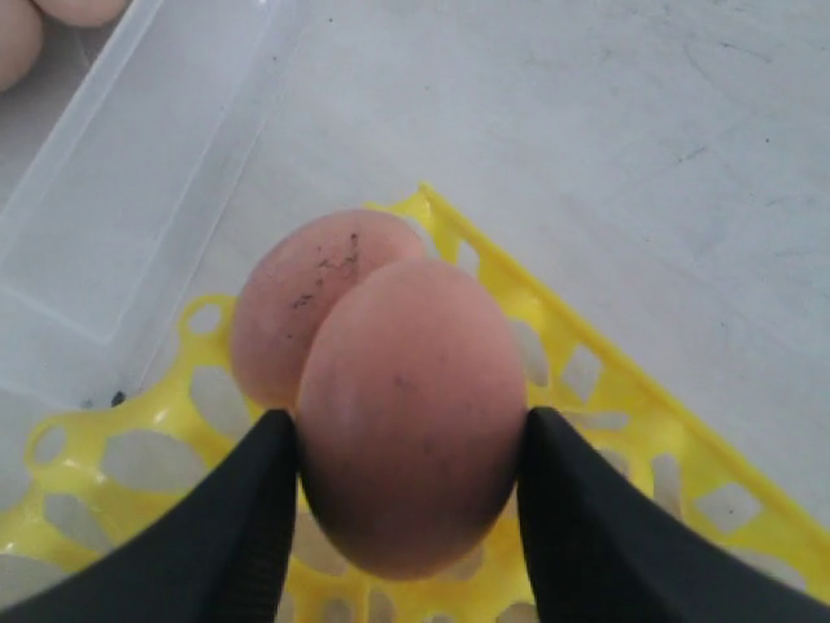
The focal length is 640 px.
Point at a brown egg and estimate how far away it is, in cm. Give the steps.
Pixel: (413, 403)
Opposite edges: (383, 576), (436, 260)
Size in the image = √((436 - 383)² + (576 - 260)²) = 320 px
Actual size ≈ 5.6 cm
Depth = focal length × actual size / size in the image = 640 × 5.6 / 320 = 11.2 cm
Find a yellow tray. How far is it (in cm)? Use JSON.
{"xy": [652, 440], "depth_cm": 16.9}
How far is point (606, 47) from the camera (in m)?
0.247
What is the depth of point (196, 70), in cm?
25.9
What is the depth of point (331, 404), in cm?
10.6
